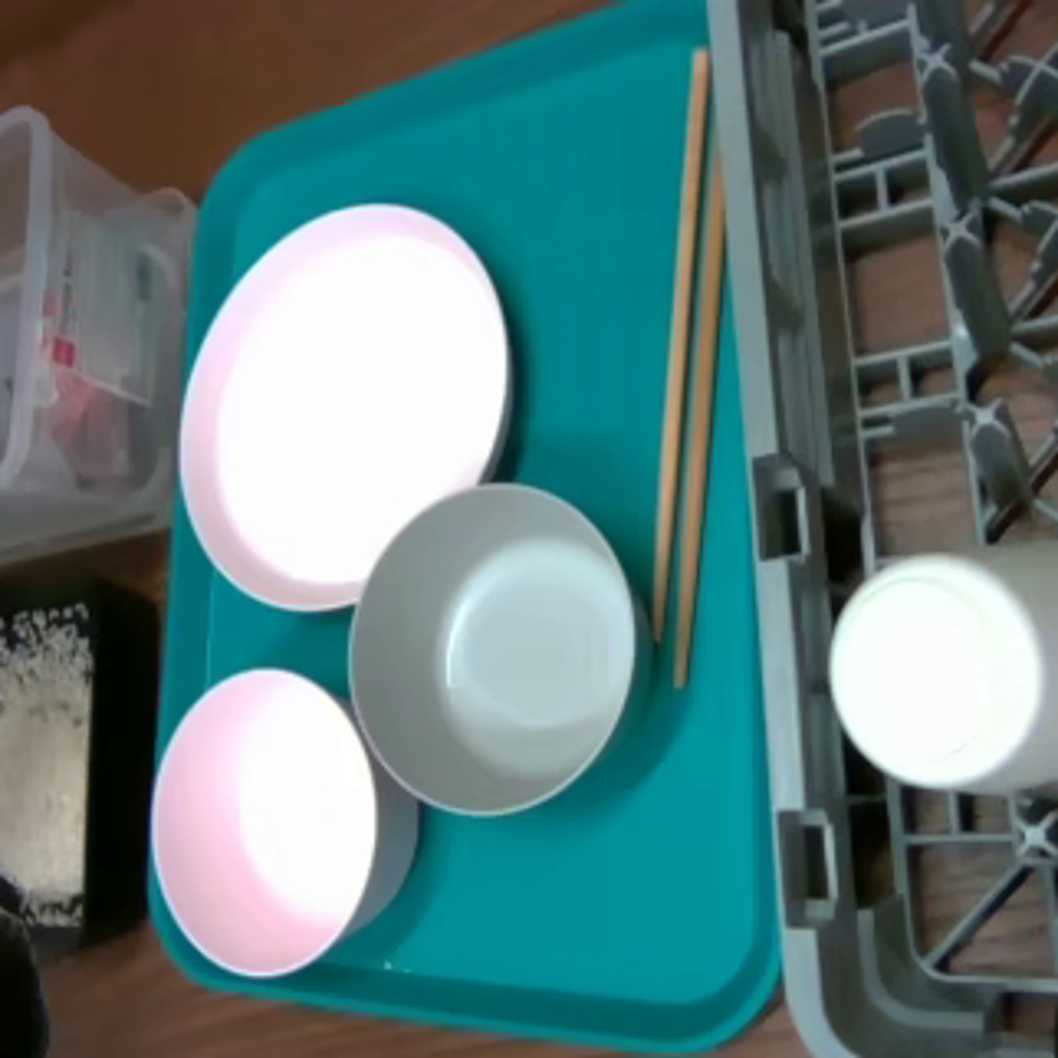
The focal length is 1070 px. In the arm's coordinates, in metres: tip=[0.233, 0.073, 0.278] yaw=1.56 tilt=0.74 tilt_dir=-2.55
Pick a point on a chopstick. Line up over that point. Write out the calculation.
Chopstick: pixel (691, 179)
Where the gripper would land: (950, 828)
Error right in the image ≈ -0.085 m
Error up in the image ≈ 0.247 m
Image right, in the arm's axes = (cos(yaw), sin(yaw)) = (cos(1.56), sin(1.56)) = (0.011, 1.000)
Image up, in the arm's axes = (-sin(yaw), cos(yaw)) = (-1.000, 0.011)
Move = error right × image right + error up × image up = -0.085 × (0.011, 1.000) + 0.247 × (-1.000, 0.011) = (-0.248, -0.082) m
Goal = tip + move = (0.233, 0.073) + (-0.248, -0.082) = (-0.015, -0.009) m
Distance to move = √((-0.248)² + (-0.082)²) = 0.261 m
Lined up before moving (within 0.02 m)? 0.261 ≥ 0.02, so no
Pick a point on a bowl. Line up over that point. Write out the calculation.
Bowl: pixel (501, 655)
Where the gripper would land: (950, 828)
Error right in the image ≈ -0.171 m
Error up in the image ≈ 0.062 m
Image right, in the arm's axes = (cos(yaw), sin(yaw)) = (cos(1.56), sin(1.56)) = (0.011, 1.000)
Image up, in the arm's axes = (-sin(yaw), cos(yaw)) = (-1.000, 0.011)
Move = error right × image right + error up × image up = -0.171 × (0.011, 1.000) + 0.062 × (-1.000, 0.011) = (-0.064, -0.170) m
Goal = tip + move = (0.233, 0.073) + (-0.064, -0.170) = (0.169, -0.097) m
Distance to move = √((-0.064)² + (-0.170)²) = 0.182 m
Lined up before moving (within 0.02 m)? 0.182 ≥ 0.02, so no
